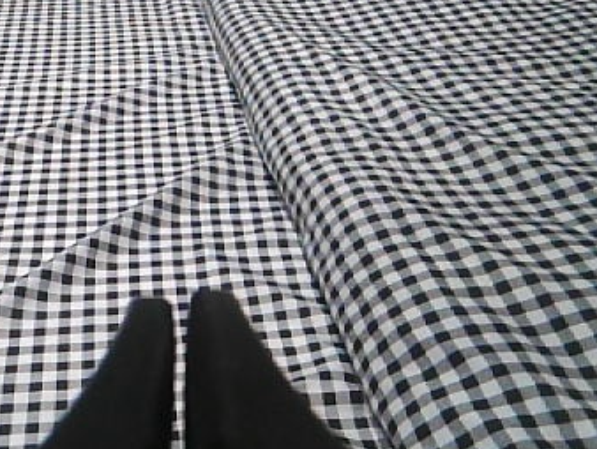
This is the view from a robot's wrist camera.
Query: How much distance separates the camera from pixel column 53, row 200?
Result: 90.1 cm
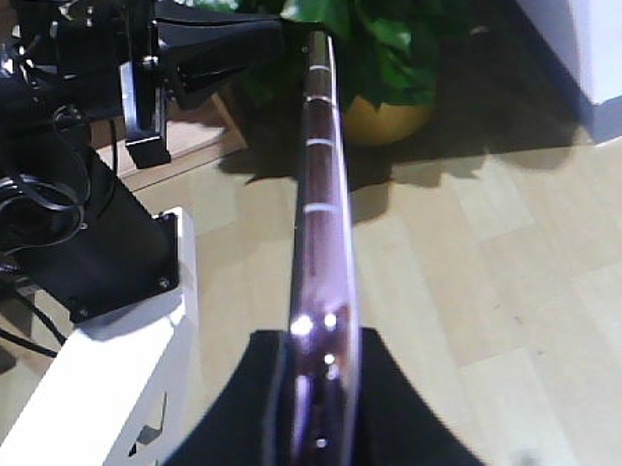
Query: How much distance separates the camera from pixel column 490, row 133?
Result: 158.8 cm
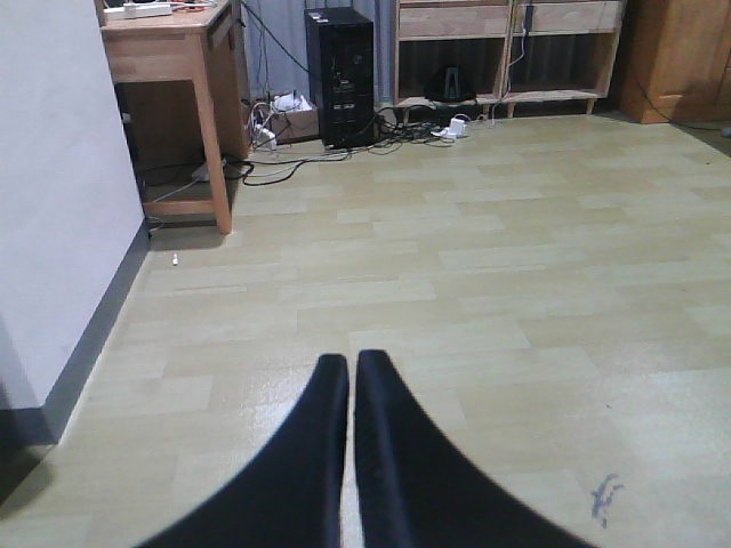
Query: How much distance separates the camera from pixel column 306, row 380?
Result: 141.7 cm
